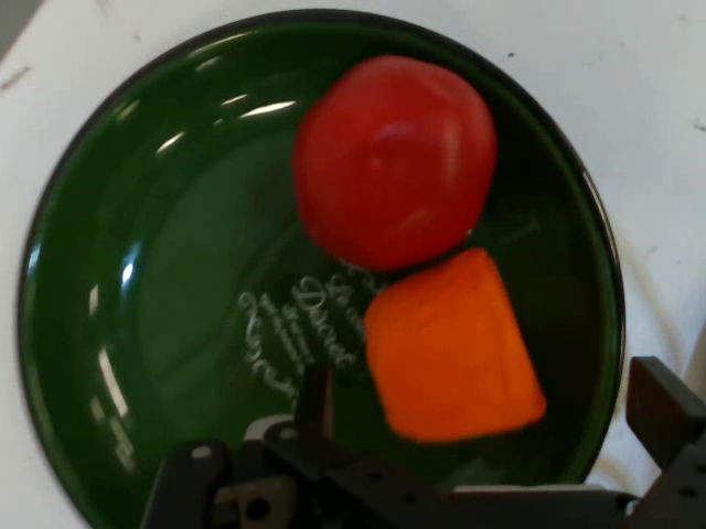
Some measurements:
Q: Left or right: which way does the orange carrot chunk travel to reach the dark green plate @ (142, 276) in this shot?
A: left
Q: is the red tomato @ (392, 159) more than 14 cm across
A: nope
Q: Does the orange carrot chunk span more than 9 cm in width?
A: nope
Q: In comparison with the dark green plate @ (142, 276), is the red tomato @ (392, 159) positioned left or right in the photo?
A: right
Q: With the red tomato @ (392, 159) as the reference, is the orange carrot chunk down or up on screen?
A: down
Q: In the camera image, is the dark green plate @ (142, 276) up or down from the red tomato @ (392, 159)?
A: down
